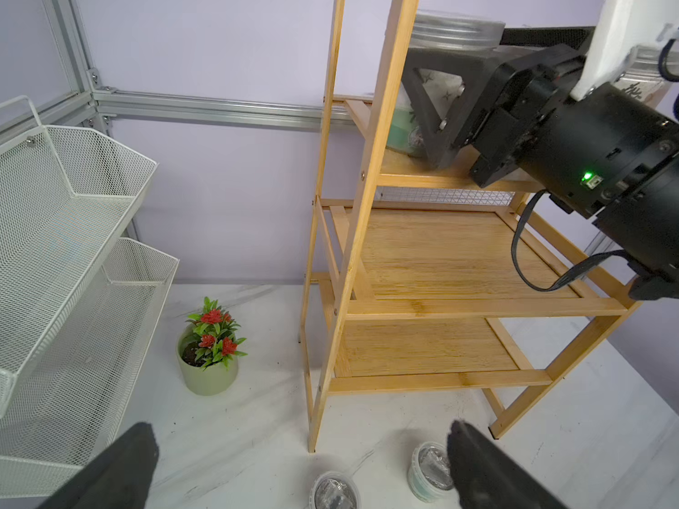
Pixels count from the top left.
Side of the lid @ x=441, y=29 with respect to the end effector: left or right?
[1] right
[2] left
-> [1] right
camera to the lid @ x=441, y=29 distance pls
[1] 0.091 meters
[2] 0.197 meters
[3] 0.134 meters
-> [2] 0.197 meters
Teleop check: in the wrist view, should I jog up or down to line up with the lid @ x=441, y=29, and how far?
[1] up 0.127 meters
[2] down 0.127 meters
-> [1] up 0.127 meters
